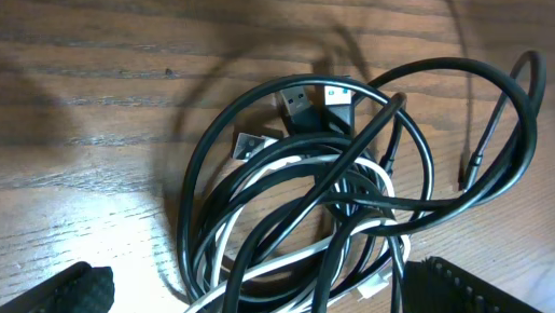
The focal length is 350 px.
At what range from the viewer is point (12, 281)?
118mm

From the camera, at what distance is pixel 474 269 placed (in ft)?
0.994

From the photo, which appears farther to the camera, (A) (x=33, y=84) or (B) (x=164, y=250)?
(B) (x=164, y=250)

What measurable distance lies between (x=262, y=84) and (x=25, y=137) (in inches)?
3.42

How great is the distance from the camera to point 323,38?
0.164 meters

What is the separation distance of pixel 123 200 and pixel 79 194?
0.052ft

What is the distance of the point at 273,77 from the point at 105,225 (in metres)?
0.092

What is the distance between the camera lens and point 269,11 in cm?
14.6

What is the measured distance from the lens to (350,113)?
0.164 metres

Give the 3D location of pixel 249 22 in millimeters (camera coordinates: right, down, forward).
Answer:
(-12, -55, 143)

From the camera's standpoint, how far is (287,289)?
180mm

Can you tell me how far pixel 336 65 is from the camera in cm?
17.2

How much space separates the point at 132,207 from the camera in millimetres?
135

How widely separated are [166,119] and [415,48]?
0.472ft

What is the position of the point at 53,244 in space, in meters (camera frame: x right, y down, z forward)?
(-0.082, 0.032, 0.123)

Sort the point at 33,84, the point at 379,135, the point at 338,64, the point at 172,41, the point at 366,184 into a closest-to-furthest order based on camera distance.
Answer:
the point at 33,84 < the point at 172,41 < the point at 366,184 < the point at 338,64 < the point at 379,135

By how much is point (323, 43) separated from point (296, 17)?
1.9cm

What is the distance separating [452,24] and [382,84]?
68 millimetres

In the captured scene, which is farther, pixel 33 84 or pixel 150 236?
pixel 150 236

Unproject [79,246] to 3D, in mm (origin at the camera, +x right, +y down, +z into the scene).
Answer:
(-75, 34, 128)

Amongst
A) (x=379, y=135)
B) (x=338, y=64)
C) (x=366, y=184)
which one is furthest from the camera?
(x=379, y=135)

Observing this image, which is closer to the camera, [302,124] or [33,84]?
[33,84]

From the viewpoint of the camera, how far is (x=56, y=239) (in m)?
0.123
